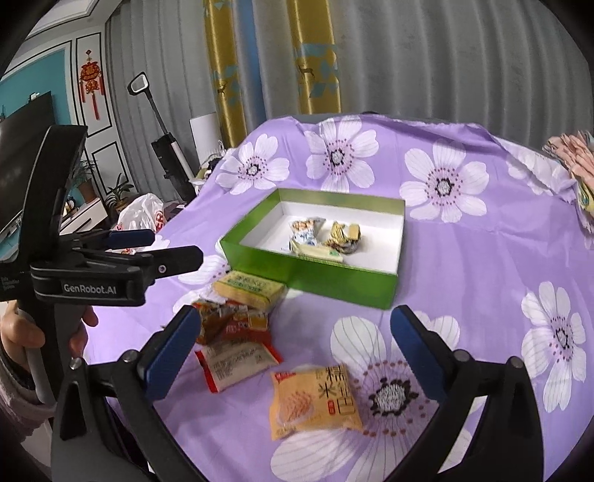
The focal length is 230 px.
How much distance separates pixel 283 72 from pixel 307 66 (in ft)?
0.557

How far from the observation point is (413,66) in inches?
25.22

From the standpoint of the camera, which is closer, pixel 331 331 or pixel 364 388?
pixel 364 388

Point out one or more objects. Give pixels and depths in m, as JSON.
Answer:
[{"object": "purple flowered cloth", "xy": [482, 267], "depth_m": 0.302}, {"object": "green box", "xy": [307, 278], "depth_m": 0.312}, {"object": "orange-yellow rice-cake packet", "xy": [316, 402], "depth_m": 0.175}, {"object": "yellow soda-cracker pack", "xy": [248, 289], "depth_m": 0.322}]

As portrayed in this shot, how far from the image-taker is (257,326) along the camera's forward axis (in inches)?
10.64

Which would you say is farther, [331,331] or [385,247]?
[385,247]

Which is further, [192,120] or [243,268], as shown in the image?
[192,120]

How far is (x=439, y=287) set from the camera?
11.69 inches

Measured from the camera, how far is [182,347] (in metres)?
0.082

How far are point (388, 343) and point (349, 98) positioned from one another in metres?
1.023

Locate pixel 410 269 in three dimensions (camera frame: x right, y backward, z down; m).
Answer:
(0.182, -0.339, 0.044)

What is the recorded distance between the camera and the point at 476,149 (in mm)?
395

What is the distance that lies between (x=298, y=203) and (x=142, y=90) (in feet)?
4.306

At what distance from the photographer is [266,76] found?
0.899 metres

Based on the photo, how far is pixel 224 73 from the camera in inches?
38.50

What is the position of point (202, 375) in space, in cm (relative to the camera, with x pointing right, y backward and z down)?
(-12.0, -23.2, 16.6)

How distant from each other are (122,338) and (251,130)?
111.7 centimetres

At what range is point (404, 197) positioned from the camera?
528 millimetres
